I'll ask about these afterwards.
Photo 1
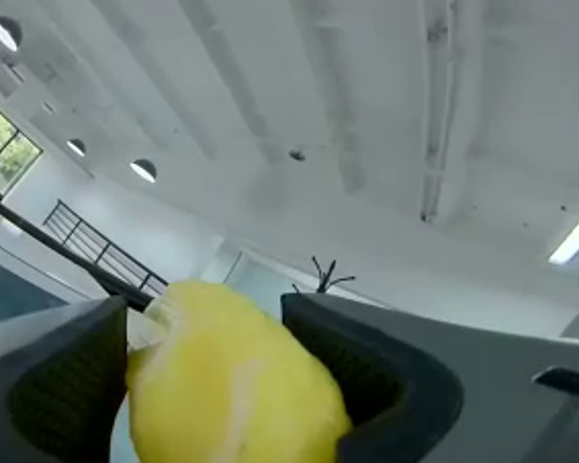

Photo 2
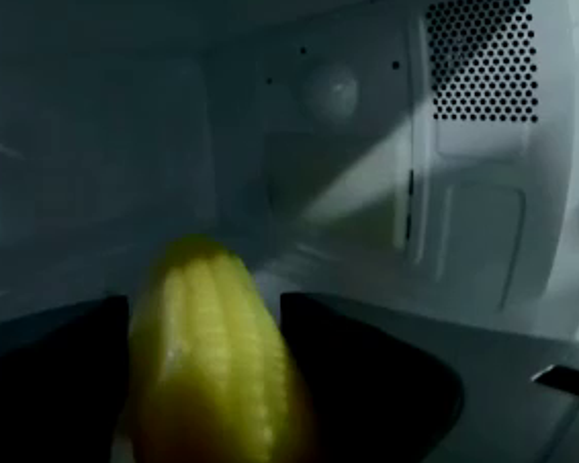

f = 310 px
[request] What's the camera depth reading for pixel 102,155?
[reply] I'd estimate 0.20 meters.
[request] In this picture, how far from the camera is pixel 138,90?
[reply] Pixel 138,90 sits about 0.21 meters away.
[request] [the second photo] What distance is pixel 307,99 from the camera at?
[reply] Estimated at 0.19 meters.
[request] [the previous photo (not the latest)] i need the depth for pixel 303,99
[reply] Roughly 3.50 meters from the viewpoint.
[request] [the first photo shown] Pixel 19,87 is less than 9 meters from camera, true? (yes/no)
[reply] Yes.
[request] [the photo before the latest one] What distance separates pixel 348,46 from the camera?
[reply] Somewhere near 2.59 meters.
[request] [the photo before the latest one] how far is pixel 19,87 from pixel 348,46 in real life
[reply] Roughly 6.05 meters.
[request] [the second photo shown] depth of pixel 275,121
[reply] It's about 0.21 meters away.
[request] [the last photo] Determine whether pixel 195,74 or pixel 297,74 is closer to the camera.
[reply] Pixel 297,74, by the look of it.
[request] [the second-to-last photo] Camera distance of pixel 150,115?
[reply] It's 4.76 meters away.
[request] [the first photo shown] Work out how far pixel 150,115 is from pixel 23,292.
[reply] Roughly 5.16 meters in a straight line.
